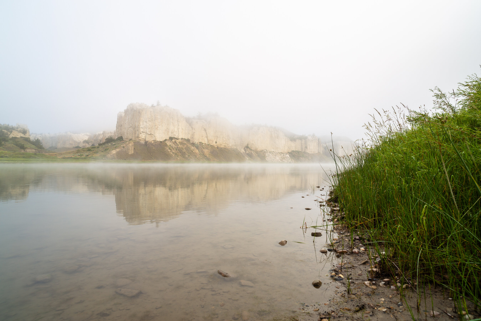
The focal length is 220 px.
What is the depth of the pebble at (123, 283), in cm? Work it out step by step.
Edge pixels: (116, 285), (130, 280)
Actual size ≈ 23.4 cm
Size in pixels = √((130 - 116)² + (285 - 280)²) = 15 px
Distance = focal length × actual size / size in pixels = 220 × 23.4 / 15 = 343.2 cm
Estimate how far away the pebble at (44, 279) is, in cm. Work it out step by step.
Edge pixels: (34, 279), (51, 277)
Actual size ≈ 27.6 cm
Size in pixels = √((51 - 34)² + (279 - 277)²) = 17 px
Distance = focal length × actual size / size in pixels = 220 × 27.6 / 17 = 357.2 cm
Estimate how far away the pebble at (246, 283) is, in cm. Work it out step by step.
Edge pixels: (239, 282), (253, 284)
Actual size ≈ 21.5 cm
Size in pixels = √((253 - 239)² + (284 - 282)²) = 14 px
Distance = focal length × actual size / size in pixels = 220 × 21.5 / 14 = 337.9 cm
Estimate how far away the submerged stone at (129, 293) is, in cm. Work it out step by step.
Edge pixels: (116, 290), (140, 293)
Actual size ≈ 33.3 cm
Size in pixels = √((140 - 116)² + (293 - 290)²) = 24 px
Distance = focal length × actual size / size in pixels = 220 × 33.3 / 24 = 305.2 cm
